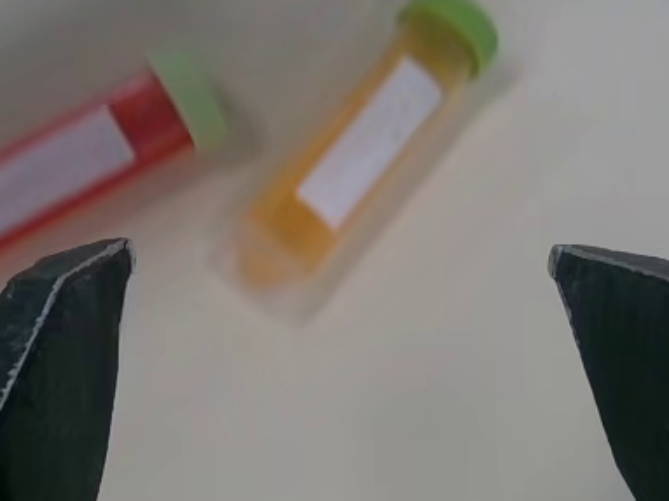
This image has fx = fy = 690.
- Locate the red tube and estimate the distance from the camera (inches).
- column 28, row 189, 7.5 in
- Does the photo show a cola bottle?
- no
